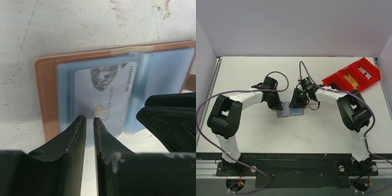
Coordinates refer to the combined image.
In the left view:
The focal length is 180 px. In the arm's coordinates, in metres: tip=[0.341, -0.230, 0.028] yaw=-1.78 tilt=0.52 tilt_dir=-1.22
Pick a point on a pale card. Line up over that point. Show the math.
Pale card: pixel (103, 94)
Where the gripper would land: (86, 115)
Offset right in the image ≈ 0.015 m
Offset up in the image ≈ 0.019 m
Image right, in the arm's axes = (cos(yaw), sin(yaw)) = (cos(-1.78), sin(-1.78)) = (-0.208, -0.978)
Image up, in the arm's axes = (-sin(yaw), cos(yaw)) = (0.978, -0.208)
Move = offset right × image right + offset up × image up = 0.015 × (-0.208, -0.978) + 0.019 × (0.978, -0.208) = (0.015, -0.019) m
Goal = tip + move = (0.341, -0.230) + (0.015, -0.019) = (0.356, -0.249) m
Distance to move = √(0.015² + (-0.019)²) = 0.024 m
Lined up to begin with (within 0.02 m)? 0.024 ≥ 0.02, so no
